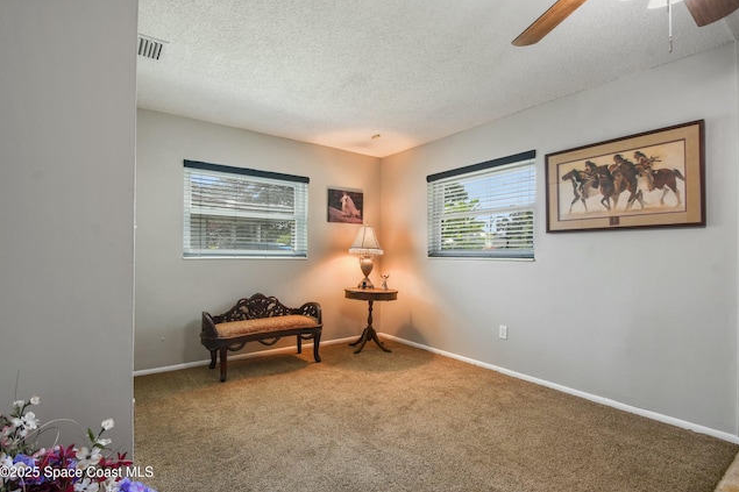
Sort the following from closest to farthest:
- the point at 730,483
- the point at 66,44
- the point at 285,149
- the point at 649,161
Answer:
1. the point at 66,44
2. the point at 730,483
3. the point at 649,161
4. the point at 285,149

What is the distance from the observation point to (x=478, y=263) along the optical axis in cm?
375

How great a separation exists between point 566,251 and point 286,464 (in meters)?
2.57

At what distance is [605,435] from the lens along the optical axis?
228 cm

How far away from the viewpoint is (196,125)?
12.1ft

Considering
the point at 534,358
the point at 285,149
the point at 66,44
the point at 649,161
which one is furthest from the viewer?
the point at 285,149

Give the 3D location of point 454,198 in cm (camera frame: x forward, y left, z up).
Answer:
(408, -93, 52)

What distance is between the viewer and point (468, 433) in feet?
7.51

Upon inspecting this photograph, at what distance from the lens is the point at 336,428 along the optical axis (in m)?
2.35

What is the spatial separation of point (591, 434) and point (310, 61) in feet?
9.84

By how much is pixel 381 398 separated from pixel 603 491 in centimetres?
150

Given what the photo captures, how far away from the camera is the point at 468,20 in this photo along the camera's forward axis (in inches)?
81.6

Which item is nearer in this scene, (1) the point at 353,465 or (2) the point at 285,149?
(1) the point at 353,465

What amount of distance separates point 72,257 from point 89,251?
0.04 m

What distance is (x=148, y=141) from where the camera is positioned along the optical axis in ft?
11.3

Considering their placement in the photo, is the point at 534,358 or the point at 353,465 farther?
the point at 534,358

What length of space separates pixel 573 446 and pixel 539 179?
209 centimetres

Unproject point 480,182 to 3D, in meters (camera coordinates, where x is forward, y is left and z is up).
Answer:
(3.82, -1.14, 0.66)

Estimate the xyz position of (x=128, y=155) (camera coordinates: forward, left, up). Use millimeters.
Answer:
(1134, 733, 276)

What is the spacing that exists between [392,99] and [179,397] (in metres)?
2.92

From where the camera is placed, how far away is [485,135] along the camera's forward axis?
12.2 ft

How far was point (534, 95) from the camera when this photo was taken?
10.1ft
